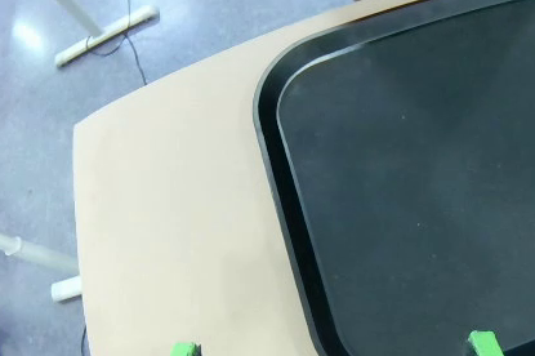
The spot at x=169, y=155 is 0.0 cm above the tabletop.
